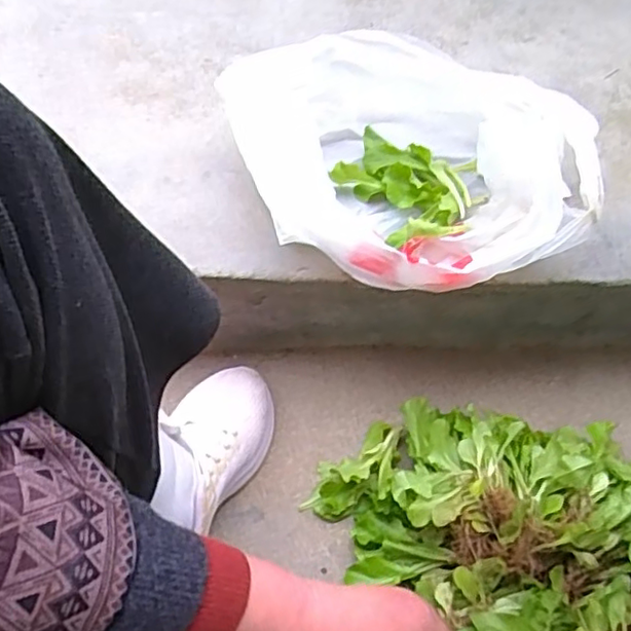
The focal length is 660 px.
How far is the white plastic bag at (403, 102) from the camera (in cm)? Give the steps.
Edge pixels: (216, 80), (601, 212)
Actual size ≈ 36.8 cm
Size in pixels = √((601 − 216)² + (212 − 80)²) = 407 px
Distance = focal length × actual size / size in pixels = 660 × 36.8 / 407 = 59.7 cm
